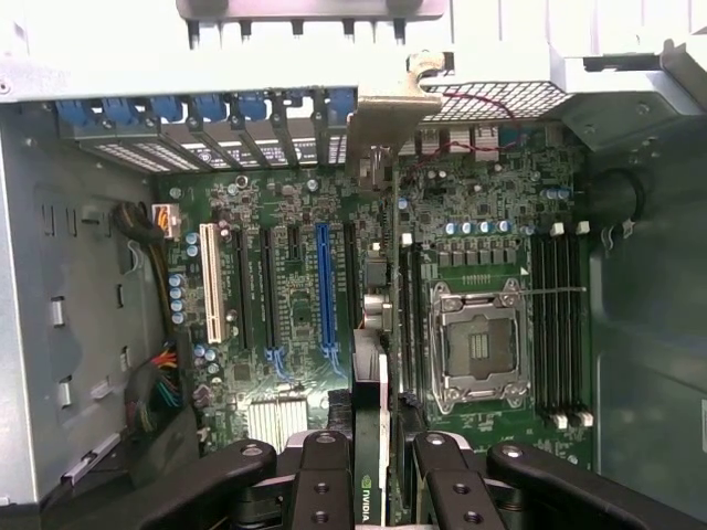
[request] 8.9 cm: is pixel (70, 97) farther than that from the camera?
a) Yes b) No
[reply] a) Yes
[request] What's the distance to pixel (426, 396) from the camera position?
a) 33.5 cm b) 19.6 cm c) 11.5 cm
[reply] a) 33.5 cm
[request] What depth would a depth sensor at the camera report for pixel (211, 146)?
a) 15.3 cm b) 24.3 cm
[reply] b) 24.3 cm
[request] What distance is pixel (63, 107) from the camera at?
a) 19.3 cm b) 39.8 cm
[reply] a) 19.3 cm
